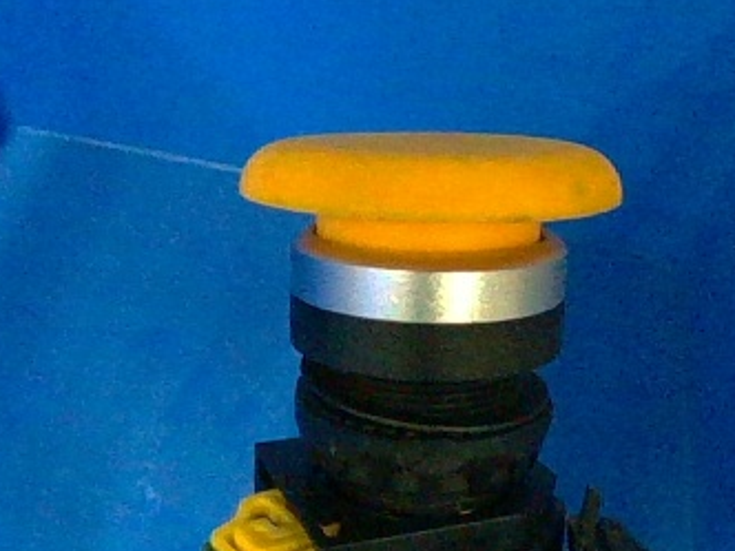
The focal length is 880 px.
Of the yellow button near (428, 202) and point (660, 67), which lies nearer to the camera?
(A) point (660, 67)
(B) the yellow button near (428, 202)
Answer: (B) the yellow button near (428, 202)
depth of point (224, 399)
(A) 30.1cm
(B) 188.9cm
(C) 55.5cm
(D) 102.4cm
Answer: (A) 30.1cm
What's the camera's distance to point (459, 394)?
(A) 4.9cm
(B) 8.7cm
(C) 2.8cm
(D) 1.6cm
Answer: (B) 8.7cm
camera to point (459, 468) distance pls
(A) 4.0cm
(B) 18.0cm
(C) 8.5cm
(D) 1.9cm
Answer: (C) 8.5cm
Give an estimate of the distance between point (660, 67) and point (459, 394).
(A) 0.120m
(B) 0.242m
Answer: (B) 0.242m
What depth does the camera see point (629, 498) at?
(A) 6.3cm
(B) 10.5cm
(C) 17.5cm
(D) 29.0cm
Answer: (D) 29.0cm
